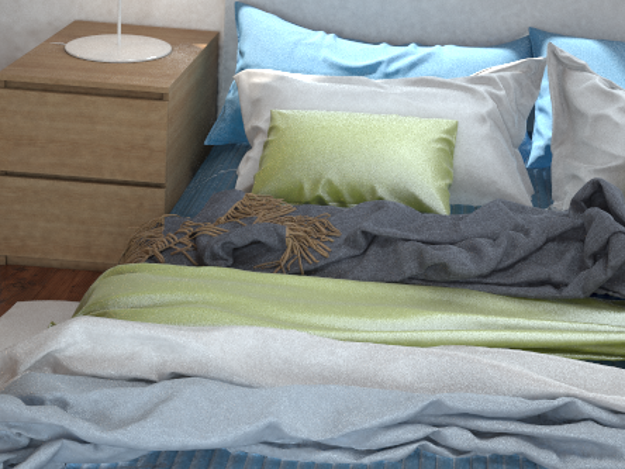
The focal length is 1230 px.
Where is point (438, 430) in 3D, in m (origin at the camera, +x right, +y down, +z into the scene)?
(0.20, 0.30, 2.01)

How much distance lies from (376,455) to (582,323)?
511 millimetres

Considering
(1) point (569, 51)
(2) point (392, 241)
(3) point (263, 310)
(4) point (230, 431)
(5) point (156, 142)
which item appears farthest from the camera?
(1) point (569, 51)

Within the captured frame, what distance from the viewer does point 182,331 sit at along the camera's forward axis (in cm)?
215

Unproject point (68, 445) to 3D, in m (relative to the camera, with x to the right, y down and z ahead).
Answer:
(-0.35, 0.30, 1.93)

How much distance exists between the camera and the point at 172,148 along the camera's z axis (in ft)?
10.6

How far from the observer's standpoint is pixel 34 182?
3234mm

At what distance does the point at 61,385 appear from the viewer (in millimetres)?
2034

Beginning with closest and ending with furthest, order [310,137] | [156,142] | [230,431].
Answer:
[230,431], [310,137], [156,142]

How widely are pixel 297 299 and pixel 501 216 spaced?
1.62 ft

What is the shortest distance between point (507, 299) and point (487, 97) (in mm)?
854

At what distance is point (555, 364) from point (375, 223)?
1.74 feet

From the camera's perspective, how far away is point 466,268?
240 centimetres

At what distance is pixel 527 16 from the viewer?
3495 millimetres

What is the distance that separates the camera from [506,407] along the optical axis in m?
2.01

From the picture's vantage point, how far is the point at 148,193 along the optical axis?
321 centimetres

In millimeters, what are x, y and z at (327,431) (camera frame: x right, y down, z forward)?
(27, 301, 2008)

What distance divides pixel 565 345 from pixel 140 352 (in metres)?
0.74

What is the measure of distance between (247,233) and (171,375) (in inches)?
19.1

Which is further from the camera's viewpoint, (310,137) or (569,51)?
(569,51)

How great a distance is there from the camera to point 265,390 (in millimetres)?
2018

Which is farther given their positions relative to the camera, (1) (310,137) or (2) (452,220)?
(1) (310,137)
